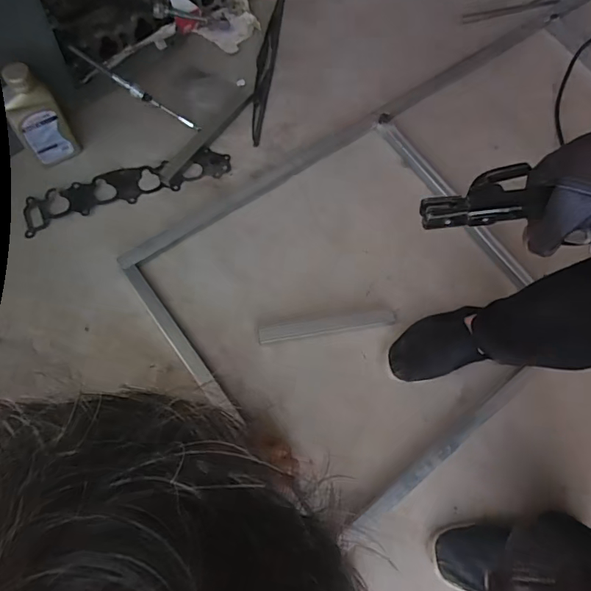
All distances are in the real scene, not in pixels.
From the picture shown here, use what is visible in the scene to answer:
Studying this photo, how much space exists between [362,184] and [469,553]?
0.664 m

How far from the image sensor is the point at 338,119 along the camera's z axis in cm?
98.1

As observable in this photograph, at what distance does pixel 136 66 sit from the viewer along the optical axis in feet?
2.956

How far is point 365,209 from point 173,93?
44.9 cm

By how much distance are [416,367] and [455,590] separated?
1.100ft

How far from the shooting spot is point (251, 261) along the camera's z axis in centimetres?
86.6

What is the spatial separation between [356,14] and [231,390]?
93.6cm

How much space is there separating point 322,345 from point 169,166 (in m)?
0.453

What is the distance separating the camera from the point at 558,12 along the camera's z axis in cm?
114.4

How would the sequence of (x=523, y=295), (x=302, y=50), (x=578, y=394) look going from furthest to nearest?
1. (x=302, y=50)
2. (x=578, y=394)
3. (x=523, y=295)

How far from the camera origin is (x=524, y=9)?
1.150 m

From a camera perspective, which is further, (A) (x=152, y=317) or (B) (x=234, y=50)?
(B) (x=234, y=50)

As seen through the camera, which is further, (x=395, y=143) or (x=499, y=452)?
(x=395, y=143)

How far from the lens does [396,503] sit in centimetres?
70.7

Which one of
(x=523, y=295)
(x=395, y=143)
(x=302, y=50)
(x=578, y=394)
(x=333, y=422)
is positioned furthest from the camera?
(x=302, y=50)

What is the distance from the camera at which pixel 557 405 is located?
83.2cm

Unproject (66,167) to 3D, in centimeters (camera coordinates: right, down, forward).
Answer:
(-43.0, -24.0, 86.5)

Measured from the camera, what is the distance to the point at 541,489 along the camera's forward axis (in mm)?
797

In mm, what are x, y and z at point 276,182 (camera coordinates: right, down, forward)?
(-36, -218, 891)

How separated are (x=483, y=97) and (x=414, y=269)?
0.444 metres

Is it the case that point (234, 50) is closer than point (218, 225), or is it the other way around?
point (218, 225)

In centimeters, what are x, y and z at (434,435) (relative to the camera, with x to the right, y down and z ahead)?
(23.4, 23.5, 77.4)

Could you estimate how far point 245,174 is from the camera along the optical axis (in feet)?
2.969
